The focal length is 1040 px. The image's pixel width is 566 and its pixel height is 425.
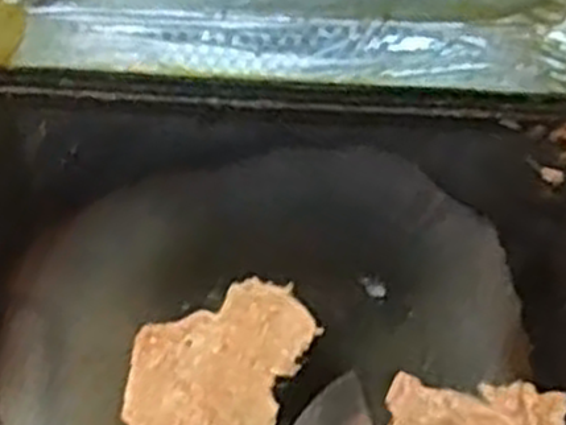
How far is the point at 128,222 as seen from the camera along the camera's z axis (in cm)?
67.4

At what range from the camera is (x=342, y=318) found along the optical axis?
0.67 m

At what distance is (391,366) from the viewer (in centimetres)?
65.9

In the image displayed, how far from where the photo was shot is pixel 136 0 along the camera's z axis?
754 millimetres

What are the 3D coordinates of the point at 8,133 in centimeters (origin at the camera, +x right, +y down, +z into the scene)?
(-23.5, -6.7, 88.0)

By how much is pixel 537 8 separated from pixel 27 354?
1.420 ft

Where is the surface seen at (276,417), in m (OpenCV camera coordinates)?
(-0.004, 0.125, 0.634)

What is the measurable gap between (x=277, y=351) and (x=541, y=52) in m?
0.29

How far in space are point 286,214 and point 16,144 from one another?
317mm

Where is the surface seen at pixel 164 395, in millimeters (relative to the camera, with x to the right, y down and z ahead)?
(-73, 112, 634)

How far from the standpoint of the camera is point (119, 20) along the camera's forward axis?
764 millimetres

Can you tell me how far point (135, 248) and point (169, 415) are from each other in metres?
0.11

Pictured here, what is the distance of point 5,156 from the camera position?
885 millimetres

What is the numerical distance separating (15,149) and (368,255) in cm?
36.5

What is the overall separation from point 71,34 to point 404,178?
0.27 metres

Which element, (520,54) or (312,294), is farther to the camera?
(520,54)

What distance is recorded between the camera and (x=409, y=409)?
2.092ft

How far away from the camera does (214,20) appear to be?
2.523 ft

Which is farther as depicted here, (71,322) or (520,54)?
(520,54)

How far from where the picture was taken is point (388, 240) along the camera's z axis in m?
0.68
